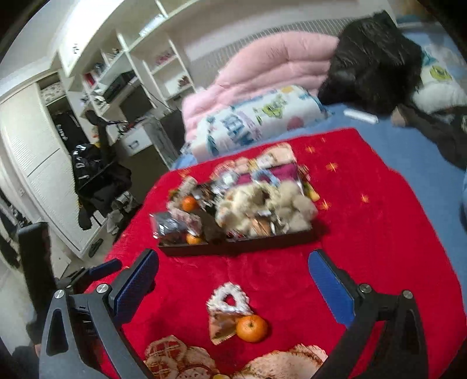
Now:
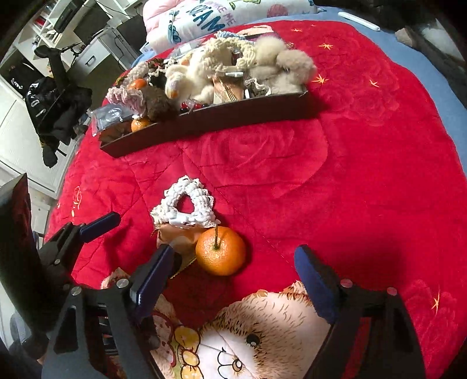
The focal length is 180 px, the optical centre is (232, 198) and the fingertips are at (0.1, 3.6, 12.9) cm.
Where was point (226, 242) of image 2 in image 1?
[256, 322]
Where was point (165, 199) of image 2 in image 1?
[215, 296]
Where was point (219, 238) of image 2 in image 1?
[253, 321]
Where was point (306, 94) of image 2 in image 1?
[312, 229]
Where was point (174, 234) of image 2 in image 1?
[224, 318]
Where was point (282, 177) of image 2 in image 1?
[294, 285]
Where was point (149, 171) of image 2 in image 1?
[201, 274]
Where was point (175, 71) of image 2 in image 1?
[224, 206]
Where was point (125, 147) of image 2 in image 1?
[179, 251]
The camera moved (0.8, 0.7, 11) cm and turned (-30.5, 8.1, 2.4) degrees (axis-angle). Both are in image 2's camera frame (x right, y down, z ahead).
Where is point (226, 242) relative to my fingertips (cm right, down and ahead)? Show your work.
Same point in image 1: (256, 322)
Lens distortion: too large to triangulate
Depth by eye ≈ 13.0 cm
Right of the camera = (x − centre x) × depth ÷ focal length = (226 − 232) × 13.0 ÷ 180 = -0.4 cm
Down from the camera = (y − centre y) × depth ÷ focal length = (242 − 198) × 13.0 ÷ 180 = 3.2 cm
Offset = (right, down, depth) − fingertips = (-0.4, 3.2, 13.0) − (0.1, 3.6, 12.9) = (-0.5, -0.4, 0.1) cm
Between the fingers? yes
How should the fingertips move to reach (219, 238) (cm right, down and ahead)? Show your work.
Same point in image 1: (253, 321)
Lens distortion: too large to triangulate
Depth by eye ≈ 13.2 cm
Right of the camera ≈ -1.0 cm
Down from the camera ≈ 3.1 cm
Offset = (right, down, depth) − fingertips = (-1.0, 3.1, 13.2) − (0.1, 3.6, 12.9) = (-1.1, -0.5, 0.3) cm
Between the fingers? yes
